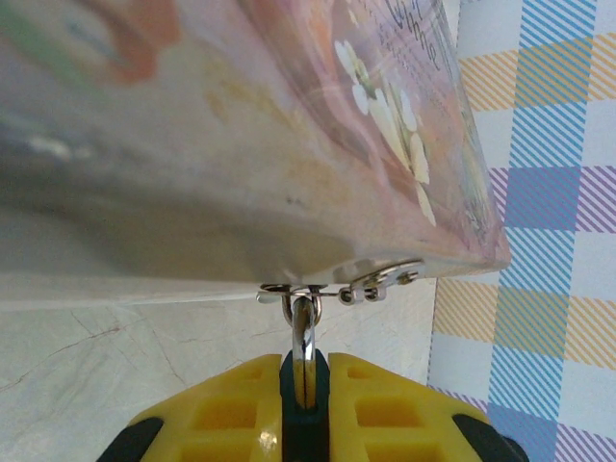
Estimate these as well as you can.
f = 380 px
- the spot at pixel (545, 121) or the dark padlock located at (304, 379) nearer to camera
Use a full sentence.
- Depth-wise, of the spot at pixel (545, 121) and the dark padlock located at (304, 379), the nearer is the dark padlock located at (304, 379).
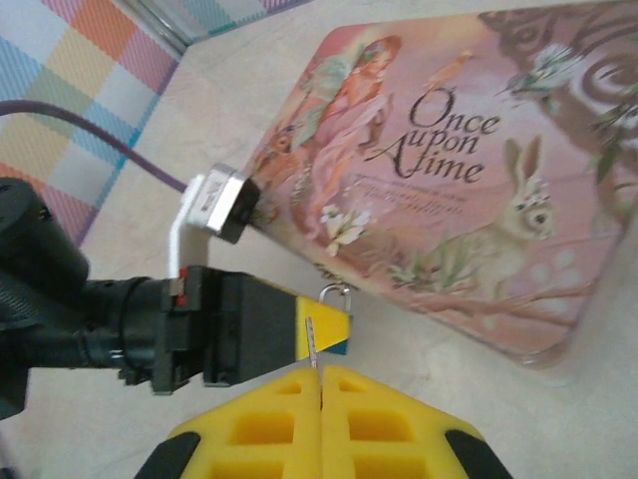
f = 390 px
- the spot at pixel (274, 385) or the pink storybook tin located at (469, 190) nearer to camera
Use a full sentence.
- Depth-wise, of the spot at pixel (274, 385) and the pink storybook tin located at (469, 190), the nearer is the spot at pixel (274, 385).
